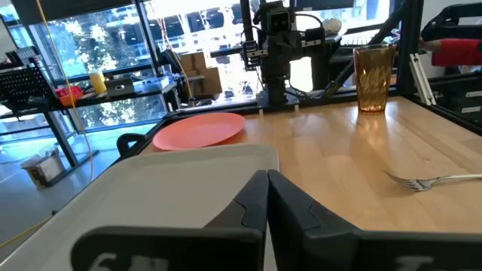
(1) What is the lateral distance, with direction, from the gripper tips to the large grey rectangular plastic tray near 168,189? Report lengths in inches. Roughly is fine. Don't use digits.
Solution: left six inches
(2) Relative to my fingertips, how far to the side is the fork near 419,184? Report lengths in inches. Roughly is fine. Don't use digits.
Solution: right nine inches
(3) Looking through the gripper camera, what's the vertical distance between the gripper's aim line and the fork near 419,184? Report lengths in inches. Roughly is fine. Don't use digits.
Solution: down five inches
